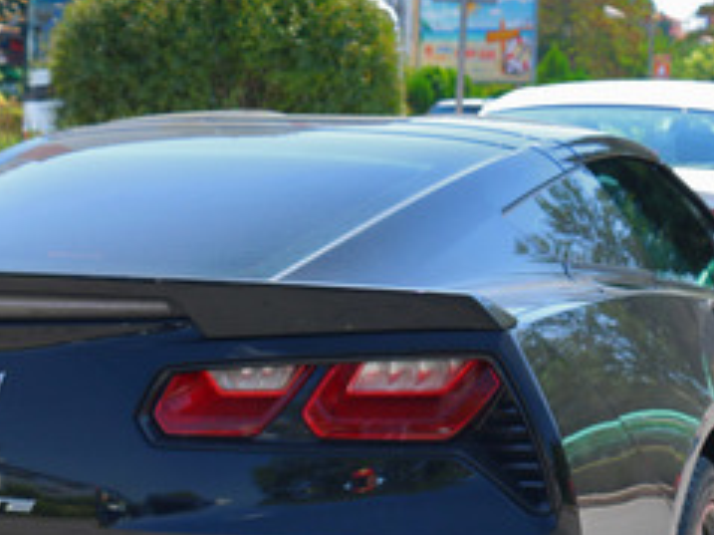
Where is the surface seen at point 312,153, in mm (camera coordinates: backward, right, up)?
(-3987, -95, 240)

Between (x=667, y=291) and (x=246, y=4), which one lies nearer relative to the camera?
(x=667, y=291)

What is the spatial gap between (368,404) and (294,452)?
13cm

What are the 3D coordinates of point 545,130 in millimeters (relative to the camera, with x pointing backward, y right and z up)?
(-4311, 432, 316)

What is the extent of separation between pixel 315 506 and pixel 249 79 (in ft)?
35.0

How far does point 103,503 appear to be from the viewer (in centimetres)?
280

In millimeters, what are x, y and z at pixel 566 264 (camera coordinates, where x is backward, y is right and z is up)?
(-3630, 404, 6)

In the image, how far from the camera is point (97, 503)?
2.80 m

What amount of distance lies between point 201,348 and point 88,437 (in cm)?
22

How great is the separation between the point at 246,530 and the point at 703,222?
236 cm

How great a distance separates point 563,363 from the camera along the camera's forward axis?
9.88 feet

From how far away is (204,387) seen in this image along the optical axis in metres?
2.84

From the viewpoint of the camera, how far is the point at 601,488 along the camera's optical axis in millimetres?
2939

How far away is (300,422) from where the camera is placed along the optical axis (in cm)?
280

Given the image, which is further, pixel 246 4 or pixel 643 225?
pixel 246 4

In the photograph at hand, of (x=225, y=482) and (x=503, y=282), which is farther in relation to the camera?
(x=503, y=282)

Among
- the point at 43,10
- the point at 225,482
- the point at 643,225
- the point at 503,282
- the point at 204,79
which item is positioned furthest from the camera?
the point at 43,10

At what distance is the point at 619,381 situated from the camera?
10.5 ft

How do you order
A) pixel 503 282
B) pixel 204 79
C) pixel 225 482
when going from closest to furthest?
pixel 225 482, pixel 503 282, pixel 204 79

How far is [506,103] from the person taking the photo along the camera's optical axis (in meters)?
10.2

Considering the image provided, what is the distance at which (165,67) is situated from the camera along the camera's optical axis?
1317 cm

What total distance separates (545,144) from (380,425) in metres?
1.47

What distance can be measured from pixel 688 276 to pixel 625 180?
0.88 ft
